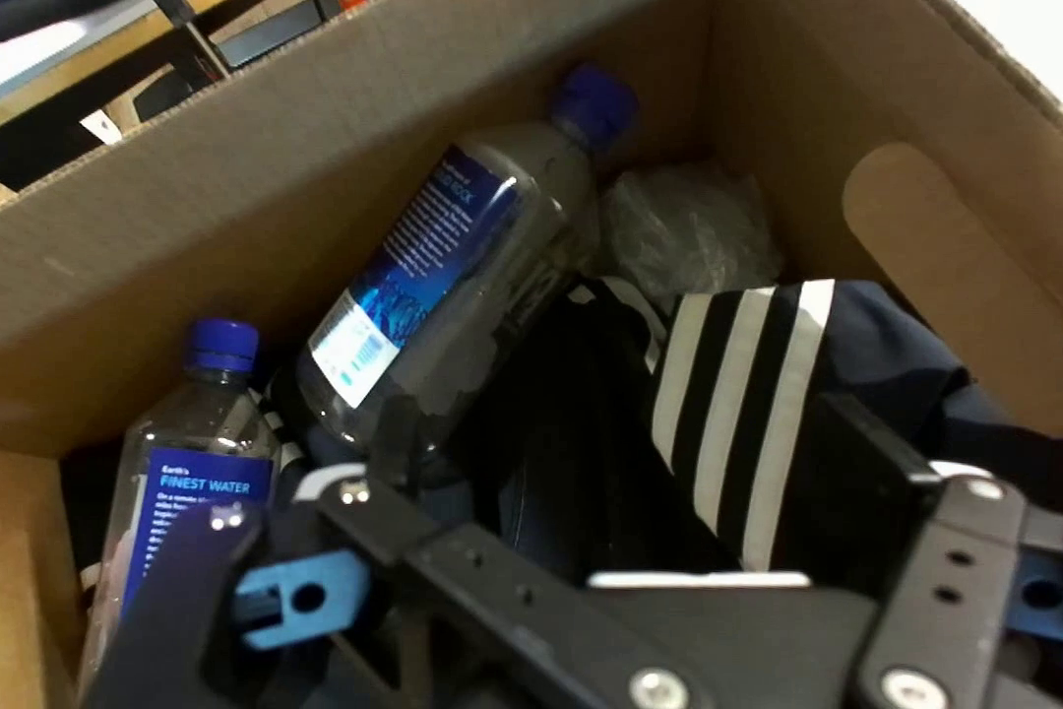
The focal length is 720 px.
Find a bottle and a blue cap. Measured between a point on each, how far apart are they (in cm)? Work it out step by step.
Bottle: at (482, 252), depth ~ 27.0 cm
Blue cap: at (595, 101), depth ~ 28.3 cm
Offset across the image ~ 7.5 cm
Depth offset = 28.3 - 27.0 = 1.3 cm
Total distance = sqrt(offset across the image**2 + depth offset**2) = sqrt(7.5**2 + 1.3**2) = 7.6 cm
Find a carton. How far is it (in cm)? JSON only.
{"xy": [933, 175], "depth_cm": 22.3}
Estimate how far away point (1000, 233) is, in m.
0.210
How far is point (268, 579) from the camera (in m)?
0.106
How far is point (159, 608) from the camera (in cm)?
8.9
